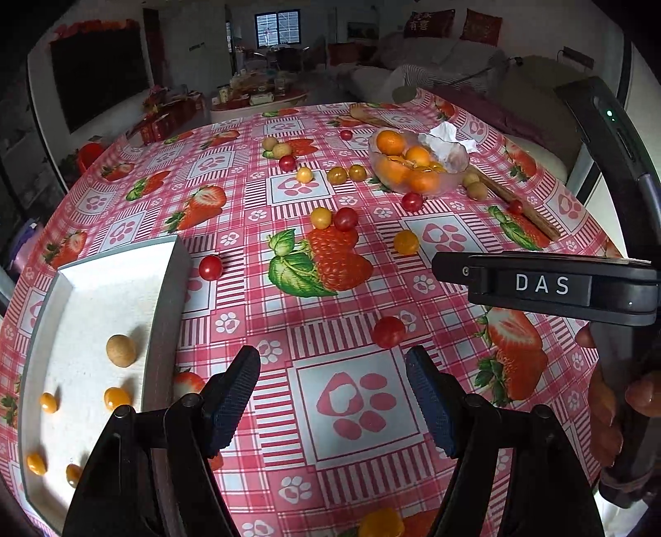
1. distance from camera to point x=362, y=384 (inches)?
5.9 inches
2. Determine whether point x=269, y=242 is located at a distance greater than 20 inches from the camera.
no
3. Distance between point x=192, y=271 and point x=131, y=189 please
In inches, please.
11.6 inches
